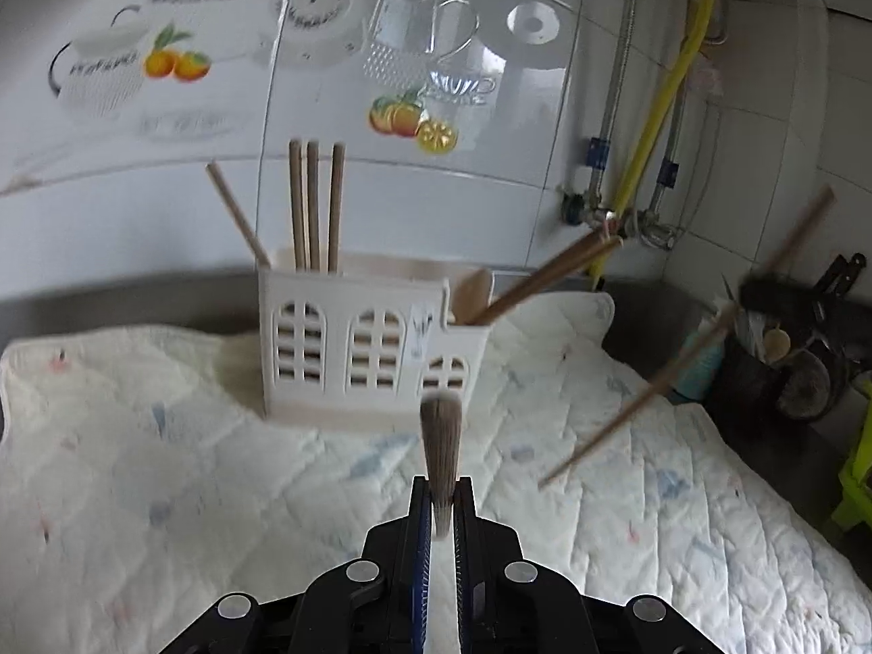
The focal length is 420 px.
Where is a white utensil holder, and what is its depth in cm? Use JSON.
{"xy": [356, 342], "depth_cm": 32.1}
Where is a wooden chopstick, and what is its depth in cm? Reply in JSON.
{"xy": [239, 213], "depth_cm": 25.2}
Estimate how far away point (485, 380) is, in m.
0.483
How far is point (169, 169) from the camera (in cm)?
27.9
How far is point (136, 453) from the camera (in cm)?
27.6
